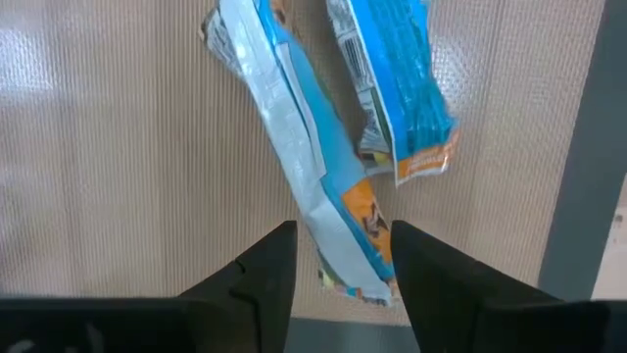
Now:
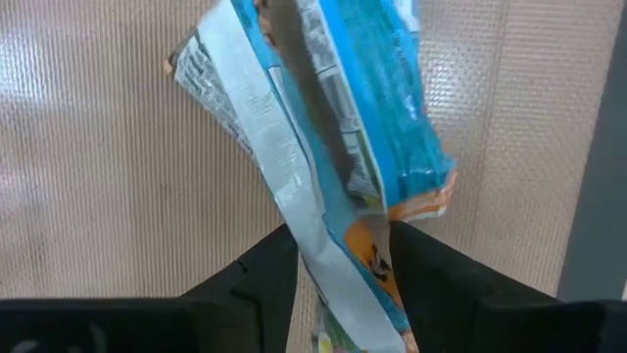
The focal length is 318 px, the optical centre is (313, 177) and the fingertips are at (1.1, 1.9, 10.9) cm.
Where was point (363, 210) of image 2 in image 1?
[372, 169]
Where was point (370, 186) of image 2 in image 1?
[382, 141]
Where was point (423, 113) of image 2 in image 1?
[431, 70]
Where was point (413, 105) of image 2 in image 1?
[422, 63]
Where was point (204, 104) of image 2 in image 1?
[232, 72]
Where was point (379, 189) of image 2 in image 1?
[390, 143]
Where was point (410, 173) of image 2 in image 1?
[418, 127]
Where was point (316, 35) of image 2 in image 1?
[338, 3]
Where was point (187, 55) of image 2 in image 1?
[213, 27]
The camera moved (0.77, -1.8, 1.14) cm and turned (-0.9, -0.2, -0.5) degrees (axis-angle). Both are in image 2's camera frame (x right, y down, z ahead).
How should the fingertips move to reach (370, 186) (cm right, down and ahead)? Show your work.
In image 1: (382, 141)
Lens distortion: small
With the camera's turn undone = (382, 141) rotated by (0.9, 0.2, 0.5) degrees = (384, 137)
Shift in y = 137 − 186 = -49 px
Pixels from centre = 137 − 177 = -40 px
Depth = (focal length × move down − pixels from centre × move ahead) ÷ shift = (318 × (-1.8) − (-40) × 1.14) ÷ (-49) = (-572.4 − (-45.6)) ÷ (-49) = -526.8 ÷ (-49) = 10.8 cm
Right of the camera = (x − centre x) × depth ÷ focal length = (370 − 313) × 10.8 ÷ 318 = 1.9 cm
Down from the camera = (y − centre y) × depth ÷ focal length = (186 − 177) × 10.8 ÷ 318 = 0.3 cm
From the fingertips = (right, down, depth) − fingertips = (1.9, 0.3, 10.8) − (1.1, 1.9, 10.9) = (0.8, -1.6, -0.1) cm
Between the fingers? maybe
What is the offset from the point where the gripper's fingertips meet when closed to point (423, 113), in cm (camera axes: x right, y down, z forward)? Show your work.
In image 1: (431, 70)
Lens distortion: small
With the camera's turn undone = (431, 70) rotated by (0.9, 0.2, 0.5) degrees = (434, 65)
Shift in y = 65 − 113 = -48 px
Pixels from centre = 65 − 177 = -112 px
Depth = (focal length × move down − pixels from centre × move ahead) ÷ shift = (318 × (-1.8) − (-112) × 1.14) ÷ (-48) = (-572.4 − (-127.68)) ÷ (-48) = -444.72 ÷ (-48) = 9.3 cm
Right of the camera = (x − centre x) × depth ÷ focal length = (423 − 313) × 9.3 ÷ 318 = 3.2 cm
Down from the camera = (y − centre y) × depth ÷ focal length = (113 − 177) × 9.3 ÷ 318 = -1.9 cm
From the fingertips = (right, down, depth) − fingertips = (3.2, -1.9, 9.3) − (1.1, 1.9, 10.9) = (2.1, -3.8, -1.6) cm
Between the fingers? no
